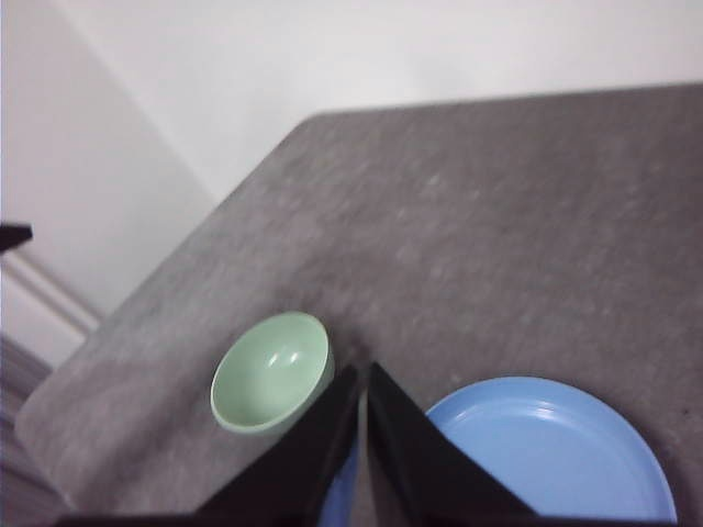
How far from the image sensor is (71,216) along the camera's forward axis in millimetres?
1291

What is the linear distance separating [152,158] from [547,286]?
1227 mm

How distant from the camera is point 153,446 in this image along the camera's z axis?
56.7 centimetres

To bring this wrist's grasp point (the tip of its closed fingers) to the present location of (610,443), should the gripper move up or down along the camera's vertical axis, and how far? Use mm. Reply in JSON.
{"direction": "down", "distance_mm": 104}

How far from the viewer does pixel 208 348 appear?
0.65m

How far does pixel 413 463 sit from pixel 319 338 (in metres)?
0.46

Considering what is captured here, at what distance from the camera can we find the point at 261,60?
3.328ft

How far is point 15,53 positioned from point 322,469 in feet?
4.59

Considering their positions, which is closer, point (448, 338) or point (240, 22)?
point (448, 338)

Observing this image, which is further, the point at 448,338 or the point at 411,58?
the point at 411,58

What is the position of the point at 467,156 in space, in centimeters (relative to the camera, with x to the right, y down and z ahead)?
(15.4, -15.2, 71.1)

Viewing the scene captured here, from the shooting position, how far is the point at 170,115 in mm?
1330

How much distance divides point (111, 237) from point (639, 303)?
1325 millimetres

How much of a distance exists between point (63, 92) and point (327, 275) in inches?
38.54

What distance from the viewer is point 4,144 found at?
3.758 feet

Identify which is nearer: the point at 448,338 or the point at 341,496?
the point at 341,496

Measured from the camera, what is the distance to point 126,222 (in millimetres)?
1393

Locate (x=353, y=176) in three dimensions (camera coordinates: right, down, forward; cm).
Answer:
(-1.2, -14.0, 80.4)

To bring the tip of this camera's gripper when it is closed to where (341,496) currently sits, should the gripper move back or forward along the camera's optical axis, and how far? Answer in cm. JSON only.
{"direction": "back", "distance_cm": 2.9}

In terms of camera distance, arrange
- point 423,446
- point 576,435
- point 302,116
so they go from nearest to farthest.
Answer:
point 423,446
point 576,435
point 302,116

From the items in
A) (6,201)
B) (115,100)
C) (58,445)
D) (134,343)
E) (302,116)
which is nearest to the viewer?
(58,445)

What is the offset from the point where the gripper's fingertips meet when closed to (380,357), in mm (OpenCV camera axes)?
(20, 71, 400)

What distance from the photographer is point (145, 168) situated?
1.39m

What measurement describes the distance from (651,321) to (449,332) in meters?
0.18

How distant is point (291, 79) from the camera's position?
1012 mm

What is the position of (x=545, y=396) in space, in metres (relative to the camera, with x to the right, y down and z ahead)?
(0.151, 0.110, 0.406)

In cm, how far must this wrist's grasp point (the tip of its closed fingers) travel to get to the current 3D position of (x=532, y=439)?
33.1
